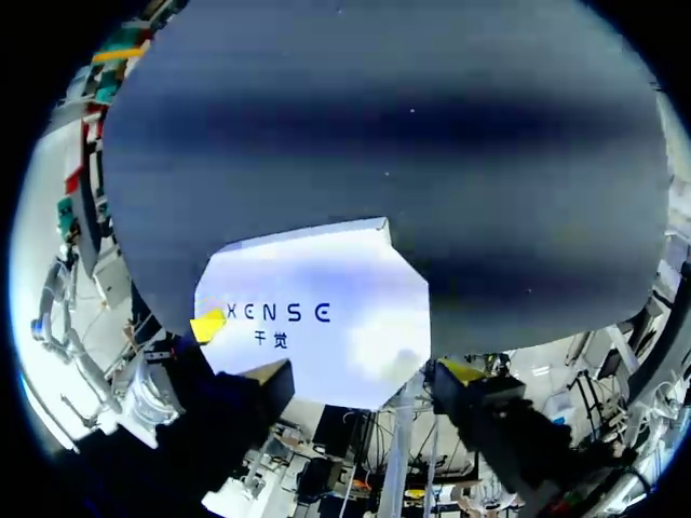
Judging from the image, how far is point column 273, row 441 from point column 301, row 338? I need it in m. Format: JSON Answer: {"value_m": 3.486}
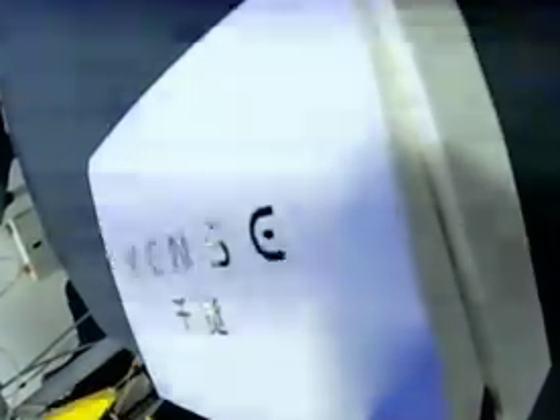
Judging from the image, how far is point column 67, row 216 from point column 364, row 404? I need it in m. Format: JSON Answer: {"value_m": 0.491}
